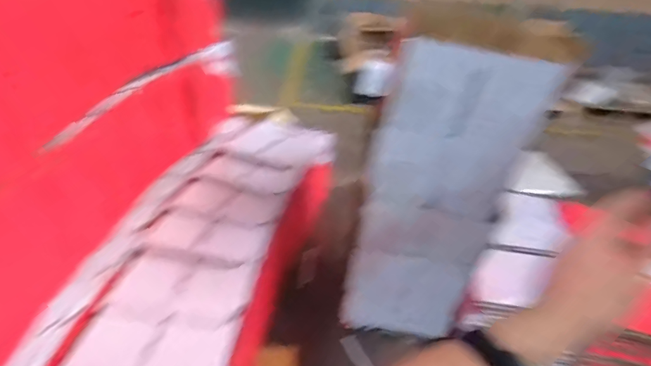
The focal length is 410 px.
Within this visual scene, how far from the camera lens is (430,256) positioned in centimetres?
59.2

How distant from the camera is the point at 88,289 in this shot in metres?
0.542

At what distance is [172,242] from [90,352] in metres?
0.177

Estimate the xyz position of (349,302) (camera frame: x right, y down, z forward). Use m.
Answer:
(0.040, 0.197, 0.677)

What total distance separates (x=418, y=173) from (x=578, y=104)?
188 millimetres

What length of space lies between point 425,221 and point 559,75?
235mm

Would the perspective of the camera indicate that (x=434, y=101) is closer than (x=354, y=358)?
Yes

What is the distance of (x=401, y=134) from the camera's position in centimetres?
49.3

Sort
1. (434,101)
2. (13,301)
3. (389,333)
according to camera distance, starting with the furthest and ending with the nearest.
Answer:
1. (389,333)
2. (13,301)
3. (434,101)

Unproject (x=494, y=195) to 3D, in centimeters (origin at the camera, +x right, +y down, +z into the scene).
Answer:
(21.7, 1.6, 52.4)

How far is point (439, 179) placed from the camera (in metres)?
0.517

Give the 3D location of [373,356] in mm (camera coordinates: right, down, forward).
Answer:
(80, 288, 680)

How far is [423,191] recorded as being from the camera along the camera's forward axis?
1.736ft

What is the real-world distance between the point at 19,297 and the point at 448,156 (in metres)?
0.626

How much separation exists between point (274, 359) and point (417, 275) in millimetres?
267

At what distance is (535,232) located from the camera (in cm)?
74.4

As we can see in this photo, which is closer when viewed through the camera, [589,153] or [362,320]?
[589,153]

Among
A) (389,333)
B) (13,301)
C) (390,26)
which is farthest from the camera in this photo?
(390,26)

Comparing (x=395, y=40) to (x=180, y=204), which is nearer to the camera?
(x=180, y=204)

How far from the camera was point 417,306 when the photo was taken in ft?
2.160

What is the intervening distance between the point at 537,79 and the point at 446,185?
0.158 metres

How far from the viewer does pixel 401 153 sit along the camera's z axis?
508 millimetres

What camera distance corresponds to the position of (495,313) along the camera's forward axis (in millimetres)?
641
